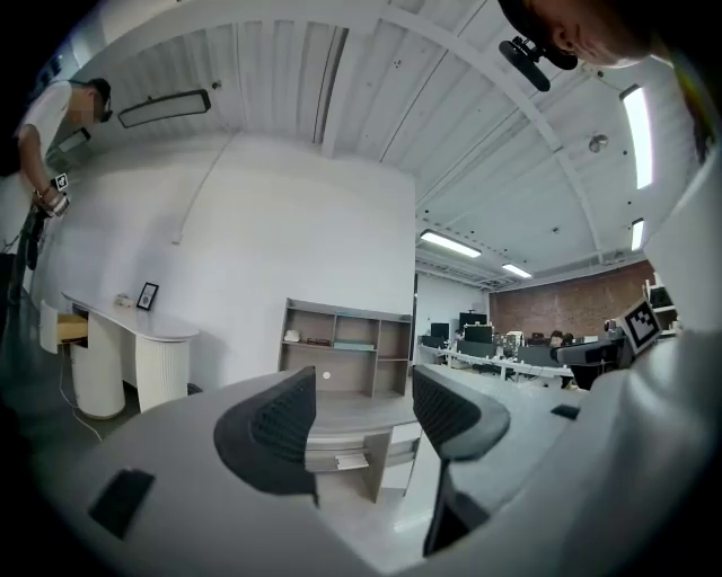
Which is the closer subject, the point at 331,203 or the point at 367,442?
the point at 367,442

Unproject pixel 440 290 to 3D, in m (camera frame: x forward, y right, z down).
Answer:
(4.554, 2.172, 0.130)

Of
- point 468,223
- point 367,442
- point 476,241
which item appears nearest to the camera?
point 367,442

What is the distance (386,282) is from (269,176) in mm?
1324

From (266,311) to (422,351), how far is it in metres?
3.92

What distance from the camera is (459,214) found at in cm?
226.1

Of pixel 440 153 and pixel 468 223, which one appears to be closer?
pixel 440 153

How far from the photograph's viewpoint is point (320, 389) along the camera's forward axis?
105.3 cm

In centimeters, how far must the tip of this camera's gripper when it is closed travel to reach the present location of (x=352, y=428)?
84.7

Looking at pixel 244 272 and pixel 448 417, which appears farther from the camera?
pixel 244 272

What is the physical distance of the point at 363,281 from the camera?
1.28 meters

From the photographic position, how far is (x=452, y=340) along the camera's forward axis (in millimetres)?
3440

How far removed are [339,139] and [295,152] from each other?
44.8cm

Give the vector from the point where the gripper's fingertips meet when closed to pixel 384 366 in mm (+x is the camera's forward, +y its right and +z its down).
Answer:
(1114, 150, 571)

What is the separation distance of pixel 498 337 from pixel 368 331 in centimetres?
247.6

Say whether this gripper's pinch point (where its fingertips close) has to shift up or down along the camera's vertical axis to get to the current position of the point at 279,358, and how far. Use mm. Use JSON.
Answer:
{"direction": "down", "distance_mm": 379}

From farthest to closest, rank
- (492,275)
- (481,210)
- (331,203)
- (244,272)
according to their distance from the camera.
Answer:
(492,275) → (481,210) → (331,203) → (244,272)

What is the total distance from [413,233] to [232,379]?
1848 millimetres

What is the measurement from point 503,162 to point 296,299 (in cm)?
239.0

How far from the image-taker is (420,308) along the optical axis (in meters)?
4.23

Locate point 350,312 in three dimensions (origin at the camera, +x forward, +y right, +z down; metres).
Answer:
(1.200, -0.094, 0.195)

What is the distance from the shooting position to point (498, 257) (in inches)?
126.79

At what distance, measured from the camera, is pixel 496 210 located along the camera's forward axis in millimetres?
1976

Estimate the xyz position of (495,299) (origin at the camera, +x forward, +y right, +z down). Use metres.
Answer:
(4.966, 4.531, 0.469)

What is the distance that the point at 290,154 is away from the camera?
125.7 centimetres

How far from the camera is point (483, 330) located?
254.9cm

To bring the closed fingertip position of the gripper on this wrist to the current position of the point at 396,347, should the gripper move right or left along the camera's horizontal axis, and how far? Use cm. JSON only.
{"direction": "right", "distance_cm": 25.3}
